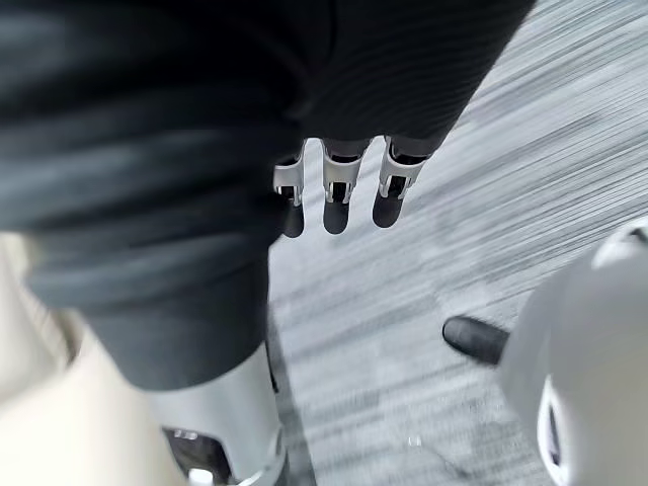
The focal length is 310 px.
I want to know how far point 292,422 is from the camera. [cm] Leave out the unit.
64.3
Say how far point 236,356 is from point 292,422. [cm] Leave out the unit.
66.4
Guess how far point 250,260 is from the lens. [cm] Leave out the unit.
6.3
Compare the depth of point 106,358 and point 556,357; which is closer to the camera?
point 556,357
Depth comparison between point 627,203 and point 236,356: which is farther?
point 627,203
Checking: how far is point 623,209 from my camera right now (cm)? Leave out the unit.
50.1
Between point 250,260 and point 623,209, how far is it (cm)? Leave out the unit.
68.3
